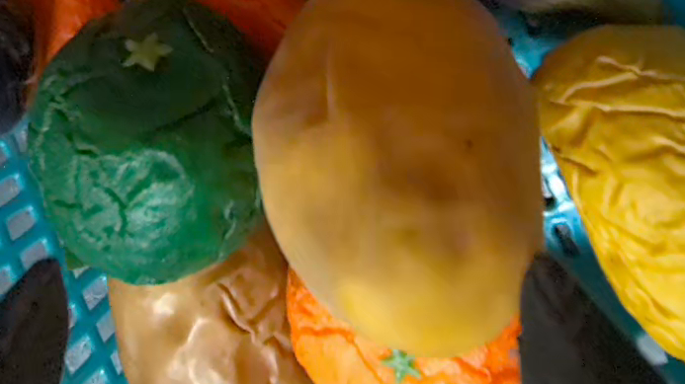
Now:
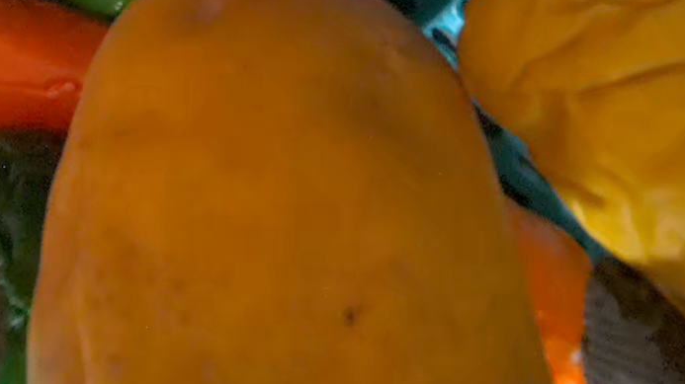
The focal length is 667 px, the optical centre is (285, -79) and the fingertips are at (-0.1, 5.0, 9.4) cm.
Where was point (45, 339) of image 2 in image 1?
[290, 94]
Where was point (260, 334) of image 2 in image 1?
[426, 128]
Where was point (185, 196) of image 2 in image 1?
[396, 57]
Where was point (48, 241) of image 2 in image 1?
[292, 53]
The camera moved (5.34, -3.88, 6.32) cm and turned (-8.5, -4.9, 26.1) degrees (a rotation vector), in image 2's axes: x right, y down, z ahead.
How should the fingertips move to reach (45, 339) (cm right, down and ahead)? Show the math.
Match in image 1: (290, 94)
Lens distortion: small
Corrected for the turn = (290, 94) rotated by (8.5, 4.9, -26.1) degrees = (397, -36)
Disparity in y = -36 - 339 = -375 px
Pixels from centre = -36 - (-79) = 43 px
Depth = (focal length * move down - pixels from centre * move ahead) / disparity = (667 * (-3.88) - 43 * 6.32) / (-375) = (-2587.96 - 271.76) / (-375) = -2859.72 / (-375) = 7.6 cm
Right of the camera ~ -2.7 cm
Down from the camera ~ 4.5 cm
From the fingertips = (right, down, depth) - fingertips = (-2.7, 4.5, 7.6) - (-0.1, 5.0, 9.4) = (-2.6, -0.5, -1.8) cm
Is that point where the fingertips would close? maybe
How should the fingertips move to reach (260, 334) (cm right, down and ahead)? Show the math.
Match in image 1: (426, 128)
Lens distortion: small
Corrected for the turn = (426, 128) rotated by (8.5, 4.9, -26.1) degrees = (536, -64)
Disparity in y = -64 - 334 = -398 px
Pixels from centre = -64 - (-79) = 15 px
Depth = (focal length * move down - pixels from centre * move ahead) / disparity = (667 * (-3.88) - 15 * 6.32) / (-398) = (-2587.96 - 94.8) / (-398) = -2682.76 / (-398) = 6.7 cm
Right of the camera ~ -0.2 cm
Down from the camera ~ 3.9 cm
From the fingertips = (right, down, depth) - fingertips = (-0.2, 3.9, 6.7) - (-0.1, 5.0, 9.4) = (-0.1, -1.1, -2.7) cm
Is that point where the fingertips would close? no
